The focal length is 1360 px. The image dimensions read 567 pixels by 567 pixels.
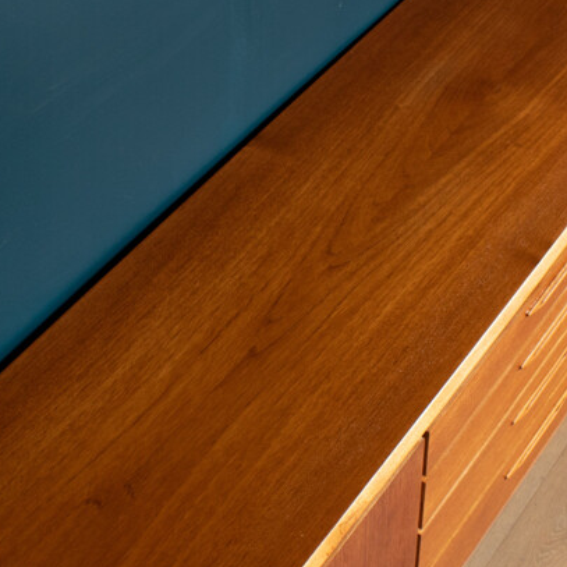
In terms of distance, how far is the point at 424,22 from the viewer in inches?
77.5

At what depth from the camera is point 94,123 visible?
146 centimetres

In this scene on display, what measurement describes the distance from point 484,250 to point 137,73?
45 cm

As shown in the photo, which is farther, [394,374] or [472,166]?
[472,166]

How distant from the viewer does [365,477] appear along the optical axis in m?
1.33

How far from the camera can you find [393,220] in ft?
5.37

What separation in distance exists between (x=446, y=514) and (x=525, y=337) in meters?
0.23

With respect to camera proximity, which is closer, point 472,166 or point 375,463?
point 375,463

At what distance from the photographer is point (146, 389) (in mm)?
1425

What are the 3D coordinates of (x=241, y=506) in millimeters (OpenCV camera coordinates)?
(-41, 216, 1308)

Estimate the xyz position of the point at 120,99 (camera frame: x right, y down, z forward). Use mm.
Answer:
(-177, -199, 1490)

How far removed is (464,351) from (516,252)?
7.3 inches

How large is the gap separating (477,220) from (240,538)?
1.80 feet

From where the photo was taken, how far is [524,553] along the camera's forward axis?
206cm

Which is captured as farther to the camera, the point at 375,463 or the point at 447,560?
the point at 447,560

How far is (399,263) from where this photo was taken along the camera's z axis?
1577mm

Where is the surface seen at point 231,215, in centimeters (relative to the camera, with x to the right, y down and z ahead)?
(-6, -8, 164)

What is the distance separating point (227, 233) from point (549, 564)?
80cm

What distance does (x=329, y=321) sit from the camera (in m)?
1.51

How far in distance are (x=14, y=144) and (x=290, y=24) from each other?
527mm

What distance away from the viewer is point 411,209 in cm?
165
